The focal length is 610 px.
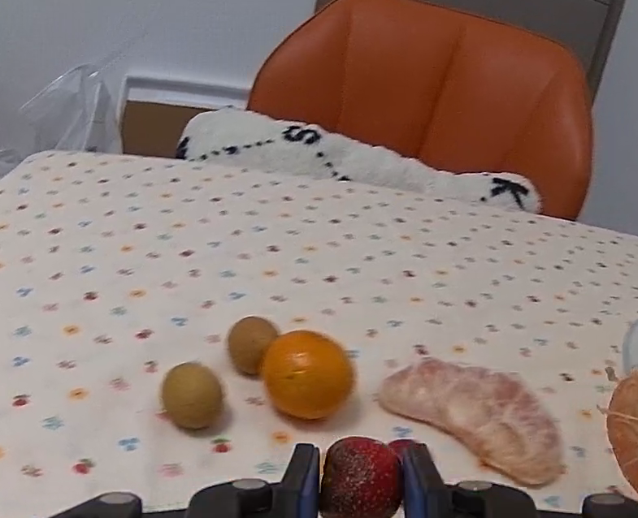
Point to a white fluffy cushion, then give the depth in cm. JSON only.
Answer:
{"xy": [355, 155], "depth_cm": 76.9}

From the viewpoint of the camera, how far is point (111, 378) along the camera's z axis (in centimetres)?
25.5

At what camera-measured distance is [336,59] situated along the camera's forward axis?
32.72 inches

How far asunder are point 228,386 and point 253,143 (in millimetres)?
543

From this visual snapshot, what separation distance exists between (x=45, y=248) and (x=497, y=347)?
0.898 ft

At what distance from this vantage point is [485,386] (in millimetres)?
267

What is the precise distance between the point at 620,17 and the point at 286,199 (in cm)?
162.2

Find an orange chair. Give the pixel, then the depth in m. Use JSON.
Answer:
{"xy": [428, 98], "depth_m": 0.842}

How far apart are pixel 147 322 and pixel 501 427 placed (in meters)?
0.18

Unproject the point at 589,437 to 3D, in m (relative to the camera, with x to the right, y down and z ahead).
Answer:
(0.136, 0.088, 0.273)

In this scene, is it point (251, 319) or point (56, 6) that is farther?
point (56, 6)

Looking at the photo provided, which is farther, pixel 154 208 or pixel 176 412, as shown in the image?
pixel 154 208

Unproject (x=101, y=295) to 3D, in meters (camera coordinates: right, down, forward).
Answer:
(-0.116, 0.018, 0.310)

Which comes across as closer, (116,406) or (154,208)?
(116,406)

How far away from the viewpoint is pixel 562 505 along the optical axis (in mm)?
229

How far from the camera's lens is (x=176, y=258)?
0.36 metres

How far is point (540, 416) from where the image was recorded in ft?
0.83

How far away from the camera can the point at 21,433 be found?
215mm

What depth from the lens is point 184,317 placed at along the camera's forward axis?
1.005ft

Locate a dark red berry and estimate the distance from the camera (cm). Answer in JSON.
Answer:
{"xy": [361, 485], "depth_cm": 13.7}

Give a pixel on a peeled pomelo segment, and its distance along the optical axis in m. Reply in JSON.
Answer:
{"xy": [473, 423], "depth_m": 0.254}
